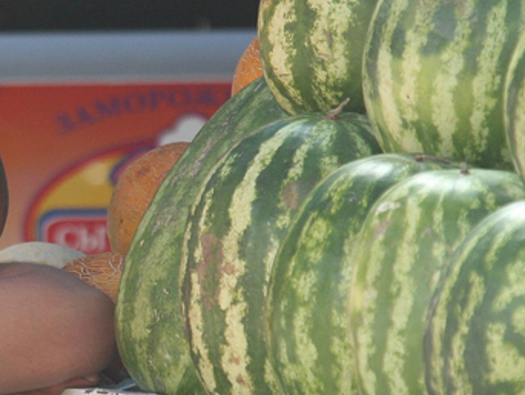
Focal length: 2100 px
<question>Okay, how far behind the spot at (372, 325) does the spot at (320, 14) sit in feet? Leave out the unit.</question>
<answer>0.9</answer>
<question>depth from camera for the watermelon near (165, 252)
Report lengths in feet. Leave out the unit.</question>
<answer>6.9</answer>
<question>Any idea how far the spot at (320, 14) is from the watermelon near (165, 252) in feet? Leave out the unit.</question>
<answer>0.9</answer>
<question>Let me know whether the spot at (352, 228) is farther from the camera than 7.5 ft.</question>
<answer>No</answer>
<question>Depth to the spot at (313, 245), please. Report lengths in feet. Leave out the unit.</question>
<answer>6.1</answer>
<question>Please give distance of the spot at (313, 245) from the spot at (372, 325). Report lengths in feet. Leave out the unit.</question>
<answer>0.3</answer>
